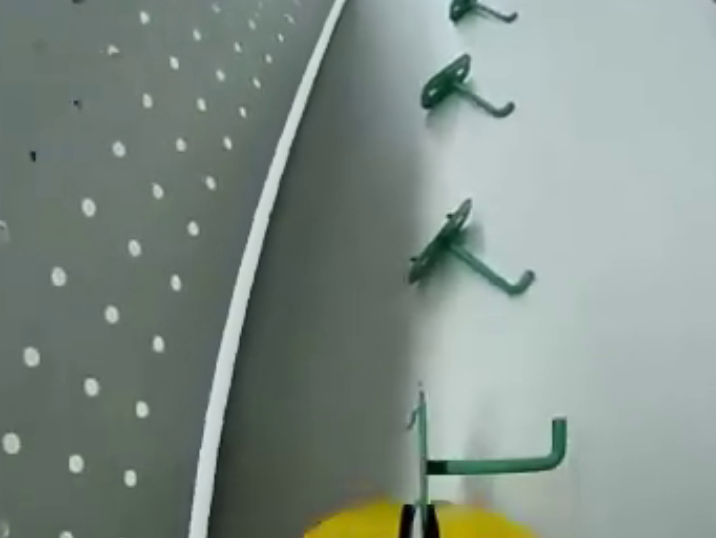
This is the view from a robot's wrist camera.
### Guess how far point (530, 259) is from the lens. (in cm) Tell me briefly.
Measured from the camera, point (530, 259) is 18.3 centimeters away.

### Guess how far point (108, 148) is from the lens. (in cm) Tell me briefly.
Measured from the camera, point (108, 148) is 13.4 centimeters away.

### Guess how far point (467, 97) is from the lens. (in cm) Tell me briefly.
Measured from the camera, point (467, 97) is 24.8 centimeters away.

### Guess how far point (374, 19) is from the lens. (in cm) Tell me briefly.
Measured from the camera, point (374, 19) is 33.3 centimeters away.

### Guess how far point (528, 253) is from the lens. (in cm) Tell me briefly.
Measured from the camera, point (528, 253) is 18.5 centimeters away.

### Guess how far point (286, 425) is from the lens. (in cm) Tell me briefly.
Measured from the camera, point (286, 425) is 17.8 centimeters away.

